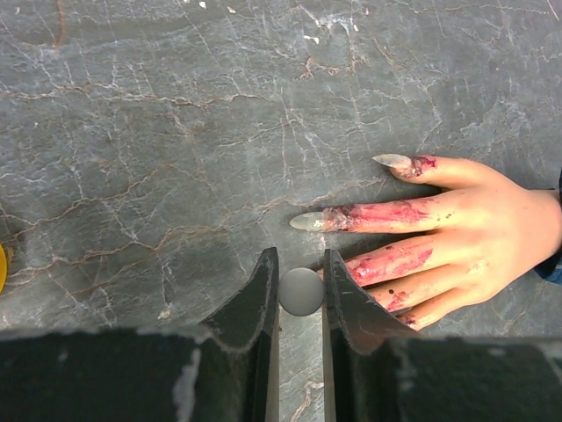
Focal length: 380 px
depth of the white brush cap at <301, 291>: 0.119 metres
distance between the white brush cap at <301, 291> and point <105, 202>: 0.081 metres
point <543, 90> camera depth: 0.323 metres
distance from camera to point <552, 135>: 0.325 metres
